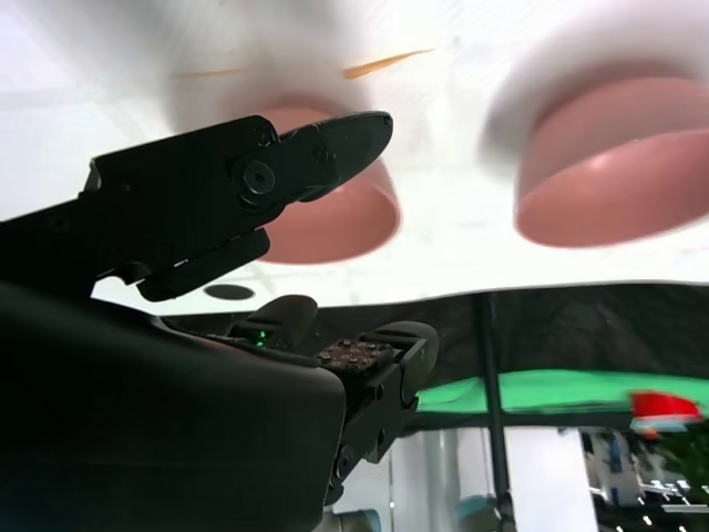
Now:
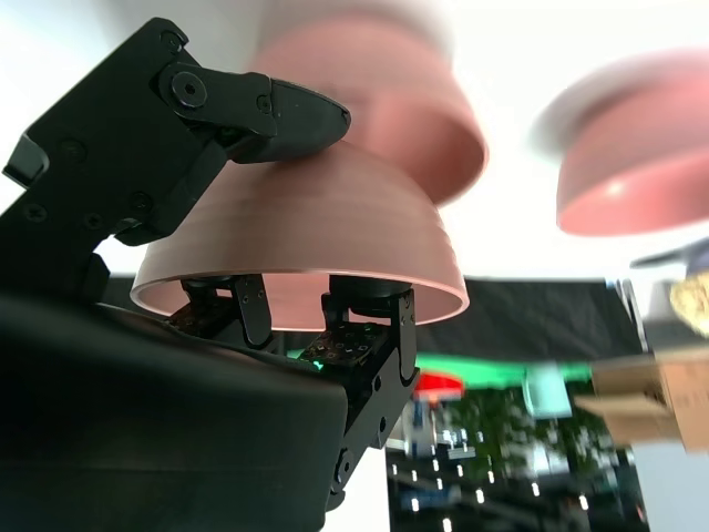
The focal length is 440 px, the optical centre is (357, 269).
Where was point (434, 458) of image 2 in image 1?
[644, 510]
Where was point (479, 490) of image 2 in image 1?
out of view
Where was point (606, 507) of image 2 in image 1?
out of view
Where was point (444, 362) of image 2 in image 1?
[671, 384]
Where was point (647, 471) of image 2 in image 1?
out of view
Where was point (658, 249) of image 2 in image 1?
out of view
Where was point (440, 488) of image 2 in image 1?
out of view
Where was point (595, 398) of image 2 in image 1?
out of view
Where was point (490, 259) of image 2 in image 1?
out of view
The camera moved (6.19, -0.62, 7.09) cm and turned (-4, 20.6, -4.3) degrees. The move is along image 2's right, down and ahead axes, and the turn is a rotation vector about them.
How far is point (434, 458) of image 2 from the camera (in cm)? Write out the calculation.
Match in image 1: (644, 510)
Lens distortion: small
Corrected for the turn = (644, 510) rotated by (4, -20.6, 4.3) degrees = (436, 454)
Disparity in y = 454 - 458 = -4 px, too small to triangulate
Estimated depth ≈ 533.8 cm
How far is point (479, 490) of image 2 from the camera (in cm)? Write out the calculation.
Match in image 1: out of view, so can't triangulate
Estimated depth ≈ 515.9 cm
